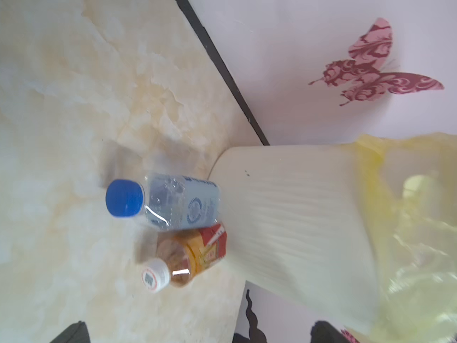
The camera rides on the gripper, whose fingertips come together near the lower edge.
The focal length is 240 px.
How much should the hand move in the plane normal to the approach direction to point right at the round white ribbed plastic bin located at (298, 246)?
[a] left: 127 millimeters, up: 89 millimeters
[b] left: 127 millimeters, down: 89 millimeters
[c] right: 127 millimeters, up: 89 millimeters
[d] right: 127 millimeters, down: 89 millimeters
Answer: [d]
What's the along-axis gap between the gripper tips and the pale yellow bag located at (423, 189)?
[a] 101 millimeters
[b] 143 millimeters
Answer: [b]
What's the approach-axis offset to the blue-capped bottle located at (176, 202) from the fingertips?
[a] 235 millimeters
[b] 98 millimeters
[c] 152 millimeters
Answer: [c]
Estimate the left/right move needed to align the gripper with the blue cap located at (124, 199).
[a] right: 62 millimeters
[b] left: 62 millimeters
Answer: [b]
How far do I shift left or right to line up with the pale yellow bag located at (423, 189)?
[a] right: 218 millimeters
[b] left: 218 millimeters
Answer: [a]
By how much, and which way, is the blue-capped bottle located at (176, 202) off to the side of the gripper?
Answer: Left: 19 millimeters
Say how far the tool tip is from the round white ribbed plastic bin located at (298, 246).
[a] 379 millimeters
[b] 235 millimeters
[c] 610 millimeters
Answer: [b]
